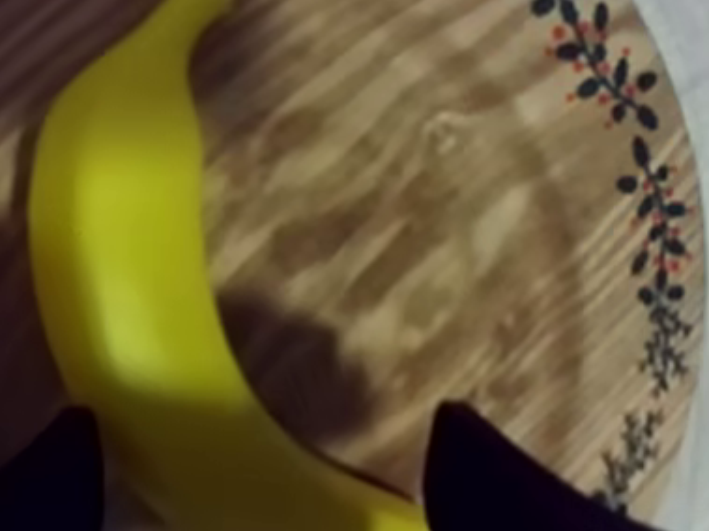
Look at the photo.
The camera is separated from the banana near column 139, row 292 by 5.2 in.
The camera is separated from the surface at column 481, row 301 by 7.5 in.
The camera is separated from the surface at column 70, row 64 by 5.6 in.
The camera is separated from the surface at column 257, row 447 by 5.9 in.
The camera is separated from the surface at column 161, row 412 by 5.4 in.
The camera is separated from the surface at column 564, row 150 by 7.4 in.
